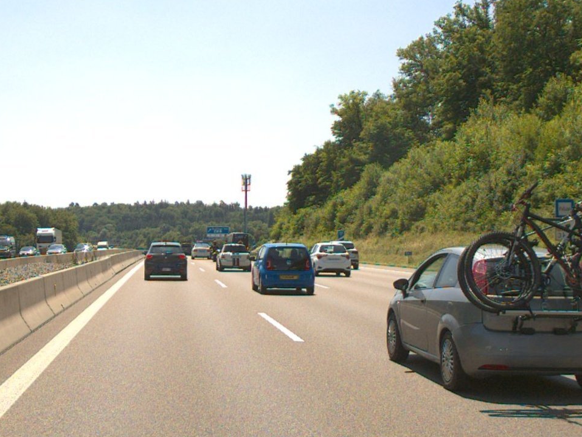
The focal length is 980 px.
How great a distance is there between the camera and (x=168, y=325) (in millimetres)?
17401

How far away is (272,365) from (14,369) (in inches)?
123

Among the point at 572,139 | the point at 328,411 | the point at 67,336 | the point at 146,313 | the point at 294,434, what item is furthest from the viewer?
the point at 572,139

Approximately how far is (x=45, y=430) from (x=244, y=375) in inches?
147

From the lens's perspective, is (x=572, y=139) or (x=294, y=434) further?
(x=572, y=139)

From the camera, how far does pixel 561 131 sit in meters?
62.9

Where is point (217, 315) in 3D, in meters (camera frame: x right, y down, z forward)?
(-1.49, 1.88, 19.85)

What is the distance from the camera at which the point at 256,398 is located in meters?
9.57

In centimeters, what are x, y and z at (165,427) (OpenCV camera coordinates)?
(-103, 164, 800)

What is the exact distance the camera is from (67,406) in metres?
8.80

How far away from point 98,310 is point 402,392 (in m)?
11.9

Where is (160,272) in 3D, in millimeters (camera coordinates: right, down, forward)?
(-4898, 1934, 36594)

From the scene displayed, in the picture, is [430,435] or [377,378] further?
[377,378]

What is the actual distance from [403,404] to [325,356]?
142 inches

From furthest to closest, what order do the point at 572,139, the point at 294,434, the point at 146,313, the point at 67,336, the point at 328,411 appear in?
1. the point at 572,139
2. the point at 146,313
3. the point at 67,336
4. the point at 328,411
5. the point at 294,434

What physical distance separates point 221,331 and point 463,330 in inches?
267

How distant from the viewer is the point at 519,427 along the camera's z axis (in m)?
8.39

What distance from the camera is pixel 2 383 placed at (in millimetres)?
10139

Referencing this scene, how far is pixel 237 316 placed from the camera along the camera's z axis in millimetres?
19953

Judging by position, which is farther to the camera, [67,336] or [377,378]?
[67,336]

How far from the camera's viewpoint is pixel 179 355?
42.4ft

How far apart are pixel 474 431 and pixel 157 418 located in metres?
2.64

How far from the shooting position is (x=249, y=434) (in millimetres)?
7706
